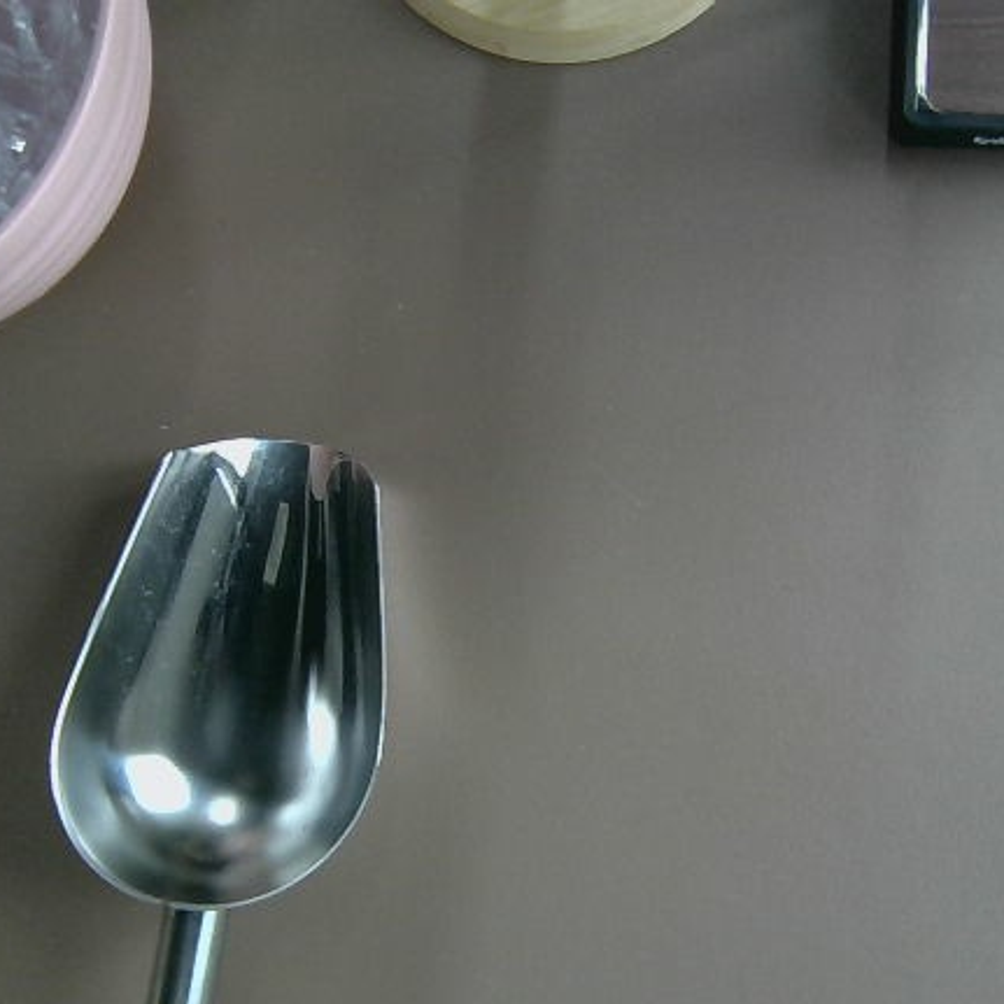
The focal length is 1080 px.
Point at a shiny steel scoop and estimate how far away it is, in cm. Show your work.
Position in the image: (231, 697)
Edges: (59, 714), (351, 831)
Apparent span = √((351 - 59)² + (831 - 714)²) = 315 px
Physical span ≈ 9.7 cm
Distance = focal length · physical span / apparent span = 1080 · 9.7 / 315 = 33.3 cm
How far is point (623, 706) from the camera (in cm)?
36.6
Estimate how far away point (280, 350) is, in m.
0.370
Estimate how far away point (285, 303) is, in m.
0.371
